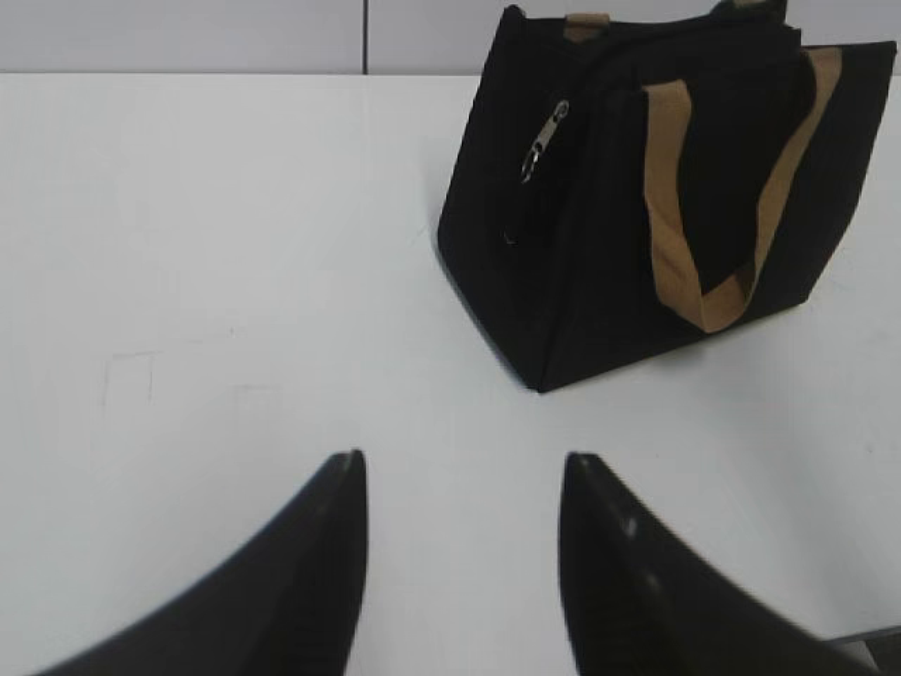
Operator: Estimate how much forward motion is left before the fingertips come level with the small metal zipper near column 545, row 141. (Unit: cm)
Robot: Something like 25.4 centimeters.
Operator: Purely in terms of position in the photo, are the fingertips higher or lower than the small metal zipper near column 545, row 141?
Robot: The fingertips are lower in the photo.
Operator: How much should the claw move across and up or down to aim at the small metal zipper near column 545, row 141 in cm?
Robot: Approximately 4.2 centimeters right and 3.4 centimeters up.
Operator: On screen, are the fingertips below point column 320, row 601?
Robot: No.
